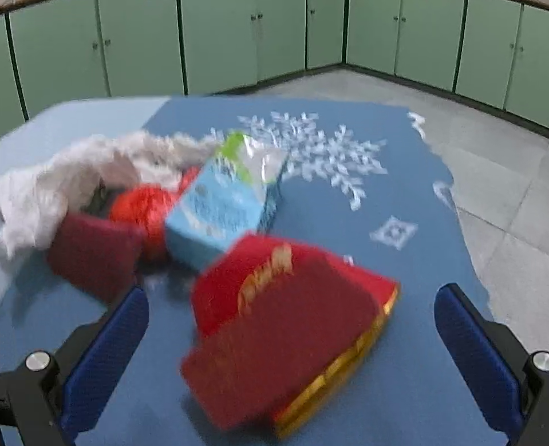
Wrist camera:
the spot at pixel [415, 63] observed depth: 79.5 inches
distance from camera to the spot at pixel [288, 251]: 6.5 inches
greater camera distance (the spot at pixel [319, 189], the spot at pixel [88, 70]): the spot at pixel [88, 70]
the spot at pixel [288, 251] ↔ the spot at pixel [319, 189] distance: 4.9 inches
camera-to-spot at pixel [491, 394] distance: 2.7 inches
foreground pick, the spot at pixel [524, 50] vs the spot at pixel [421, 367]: the spot at pixel [421, 367]
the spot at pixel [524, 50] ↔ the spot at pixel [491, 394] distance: 84.3 inches
